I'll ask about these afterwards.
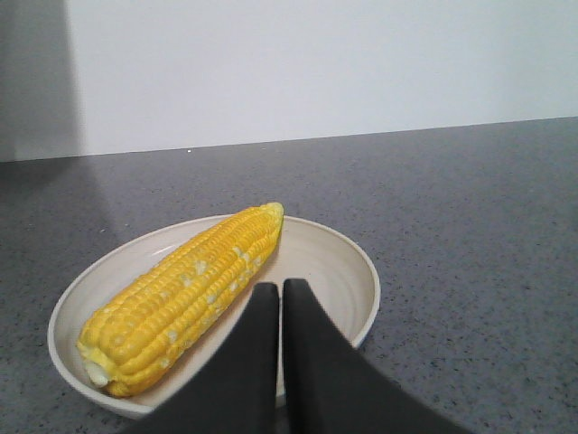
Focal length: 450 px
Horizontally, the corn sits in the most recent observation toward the left.
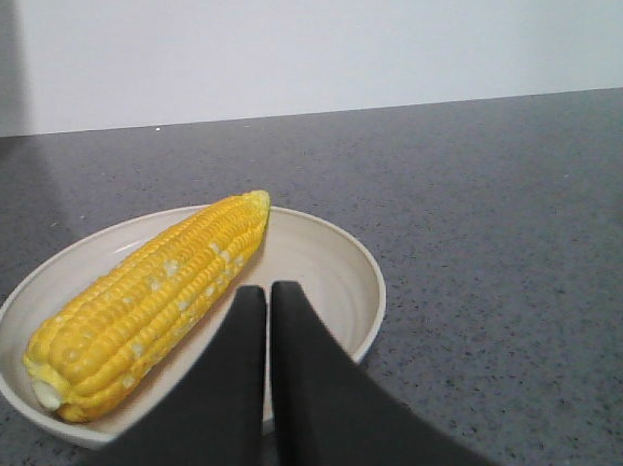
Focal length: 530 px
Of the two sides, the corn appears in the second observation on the left.
